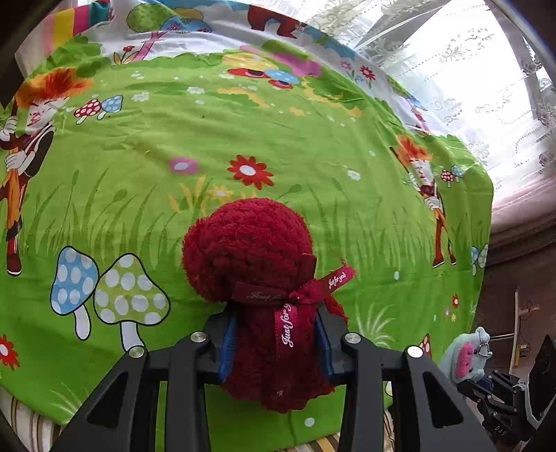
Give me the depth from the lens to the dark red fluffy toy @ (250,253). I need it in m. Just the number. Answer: 0.088
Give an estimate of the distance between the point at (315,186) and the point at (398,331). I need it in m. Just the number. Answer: 0.183
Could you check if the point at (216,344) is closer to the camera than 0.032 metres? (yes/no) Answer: No.
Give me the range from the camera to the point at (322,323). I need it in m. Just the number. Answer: 0.089
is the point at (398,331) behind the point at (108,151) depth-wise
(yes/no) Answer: Yes.
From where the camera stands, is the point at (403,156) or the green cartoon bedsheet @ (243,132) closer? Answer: green cartoon bedsheet @ (243,132)
